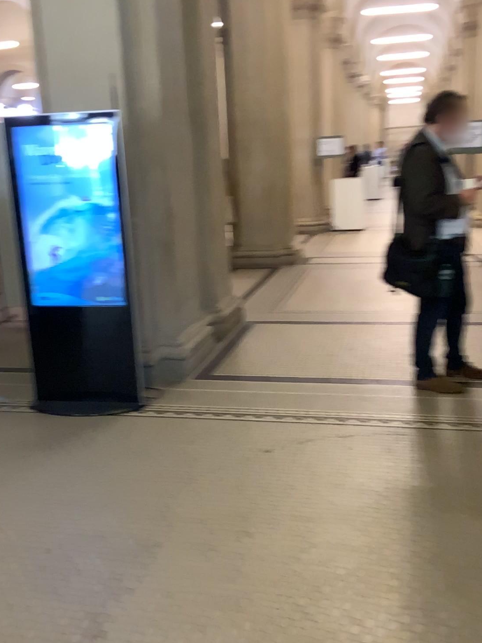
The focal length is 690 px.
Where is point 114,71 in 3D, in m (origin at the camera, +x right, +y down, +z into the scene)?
(-0.82, -1.62, 4.50)

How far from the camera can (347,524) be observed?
291 centimetres

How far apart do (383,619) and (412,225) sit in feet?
7.84

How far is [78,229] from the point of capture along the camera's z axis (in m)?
4.29

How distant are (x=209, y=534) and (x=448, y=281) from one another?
2165 mm

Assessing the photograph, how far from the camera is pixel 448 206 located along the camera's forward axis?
158 inches

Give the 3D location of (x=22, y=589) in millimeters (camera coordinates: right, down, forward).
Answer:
(-807, 991, 2573)

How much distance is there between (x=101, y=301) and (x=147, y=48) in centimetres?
173

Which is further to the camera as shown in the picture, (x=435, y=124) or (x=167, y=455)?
(x=435, y=124)

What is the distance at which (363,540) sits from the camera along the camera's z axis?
2779 millimetres

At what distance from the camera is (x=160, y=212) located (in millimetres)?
4929

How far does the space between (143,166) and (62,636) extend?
124 inches

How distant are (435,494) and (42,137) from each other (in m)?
3.03

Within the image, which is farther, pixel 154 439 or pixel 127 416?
pixel 127 416

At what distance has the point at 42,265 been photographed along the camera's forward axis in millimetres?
4397

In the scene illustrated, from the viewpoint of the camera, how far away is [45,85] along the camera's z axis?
4.47 meters

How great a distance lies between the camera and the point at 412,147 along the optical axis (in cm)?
406

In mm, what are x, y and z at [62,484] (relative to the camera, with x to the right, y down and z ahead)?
(-876, 800, 3404)

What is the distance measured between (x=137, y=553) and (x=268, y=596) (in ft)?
1.97

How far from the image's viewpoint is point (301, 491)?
127 inches
